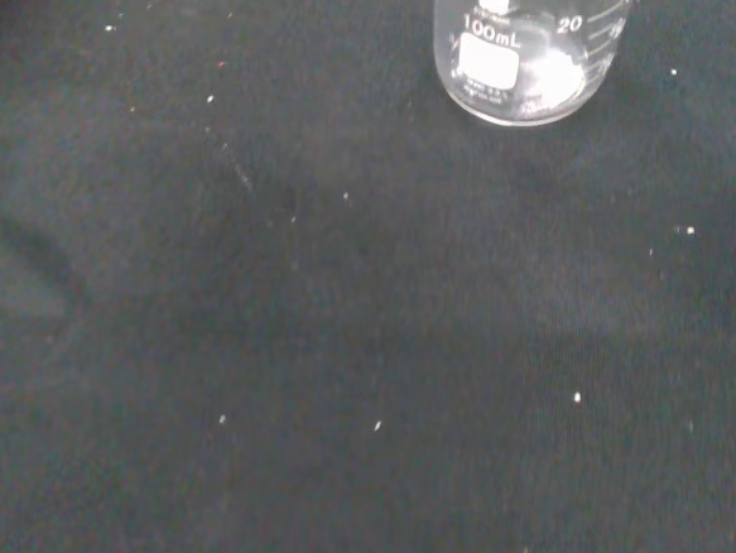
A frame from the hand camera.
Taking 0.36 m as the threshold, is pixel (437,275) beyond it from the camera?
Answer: Nope
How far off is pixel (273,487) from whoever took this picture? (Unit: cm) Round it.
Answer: ~17 cm
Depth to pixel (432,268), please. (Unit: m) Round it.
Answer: ~0.20 m
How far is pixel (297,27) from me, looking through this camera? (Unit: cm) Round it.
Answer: ~24 cm
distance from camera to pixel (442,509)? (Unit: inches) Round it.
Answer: ~7 in
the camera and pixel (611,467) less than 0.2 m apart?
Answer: Yep
